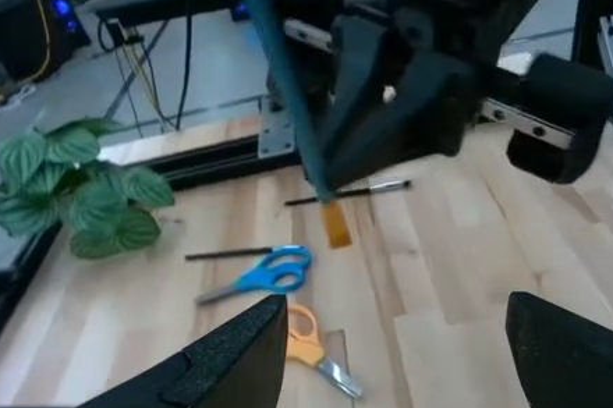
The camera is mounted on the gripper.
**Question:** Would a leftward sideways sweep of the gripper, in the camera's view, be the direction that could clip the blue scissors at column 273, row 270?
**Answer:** yes

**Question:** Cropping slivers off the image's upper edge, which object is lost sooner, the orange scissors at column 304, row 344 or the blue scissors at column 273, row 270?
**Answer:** the blue scissors

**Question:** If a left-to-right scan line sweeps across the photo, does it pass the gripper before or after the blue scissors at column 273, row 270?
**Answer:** after

